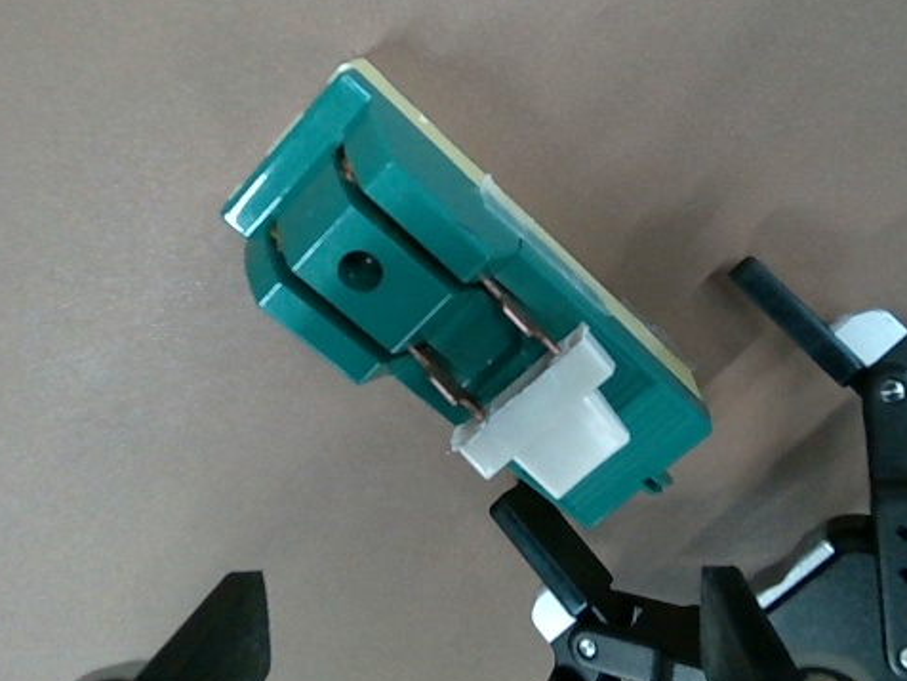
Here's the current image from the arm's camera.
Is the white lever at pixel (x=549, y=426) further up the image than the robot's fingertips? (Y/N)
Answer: Y.
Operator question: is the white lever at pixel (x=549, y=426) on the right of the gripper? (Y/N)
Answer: Y.
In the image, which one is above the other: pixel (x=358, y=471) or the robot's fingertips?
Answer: Pixel (x=358, y=471).
